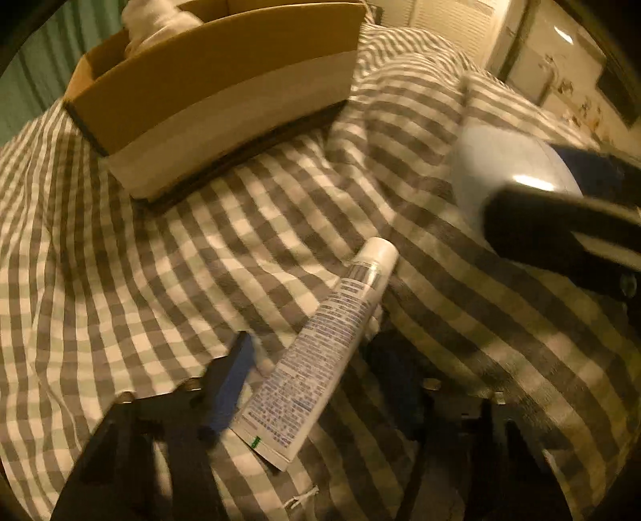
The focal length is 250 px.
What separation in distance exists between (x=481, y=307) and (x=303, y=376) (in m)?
0.077

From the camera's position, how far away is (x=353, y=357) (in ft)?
0.355

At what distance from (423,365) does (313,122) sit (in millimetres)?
179

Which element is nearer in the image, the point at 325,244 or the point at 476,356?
the point at 476,356

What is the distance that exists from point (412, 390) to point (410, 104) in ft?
0.552

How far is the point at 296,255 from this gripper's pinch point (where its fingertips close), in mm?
46

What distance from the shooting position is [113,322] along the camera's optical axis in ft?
0.345

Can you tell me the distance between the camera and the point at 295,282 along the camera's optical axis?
0.125 m

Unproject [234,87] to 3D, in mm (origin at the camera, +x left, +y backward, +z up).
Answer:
(40, -99, 99)

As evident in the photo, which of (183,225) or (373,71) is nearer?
(183,225)

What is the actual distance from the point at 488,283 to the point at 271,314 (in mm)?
99

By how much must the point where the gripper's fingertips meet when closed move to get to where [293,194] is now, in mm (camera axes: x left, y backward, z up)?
(10, -9, 81)

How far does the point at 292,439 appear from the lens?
8.2cm

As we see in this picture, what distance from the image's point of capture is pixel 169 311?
0.118 m

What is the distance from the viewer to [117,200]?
13.6 centimetres

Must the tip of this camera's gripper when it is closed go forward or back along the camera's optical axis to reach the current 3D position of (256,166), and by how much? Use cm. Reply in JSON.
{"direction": "forward", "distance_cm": 2.2}

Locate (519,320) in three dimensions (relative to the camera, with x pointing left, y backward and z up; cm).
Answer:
(-8.1, -6.9, -1.8)

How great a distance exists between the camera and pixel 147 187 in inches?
4.56

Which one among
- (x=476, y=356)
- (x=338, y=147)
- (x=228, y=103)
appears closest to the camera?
(x=476, y=356)

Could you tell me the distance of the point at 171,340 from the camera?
0.111m

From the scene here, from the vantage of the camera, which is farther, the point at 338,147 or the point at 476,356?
the point at 338,147

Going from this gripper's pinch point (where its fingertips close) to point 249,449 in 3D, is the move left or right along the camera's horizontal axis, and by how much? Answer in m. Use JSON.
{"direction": "left", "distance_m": 0.026}

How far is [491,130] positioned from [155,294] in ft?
0.549

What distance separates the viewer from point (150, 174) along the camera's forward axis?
0.110 m

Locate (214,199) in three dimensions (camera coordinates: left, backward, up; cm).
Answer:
(6.0, -14.1, 4.7)

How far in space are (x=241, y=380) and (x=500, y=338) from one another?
0.104 meters

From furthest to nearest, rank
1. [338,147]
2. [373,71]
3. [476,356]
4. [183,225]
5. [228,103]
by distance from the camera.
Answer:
[373,71] > [338,147] > [183,225] > [228,103] > [476,356]
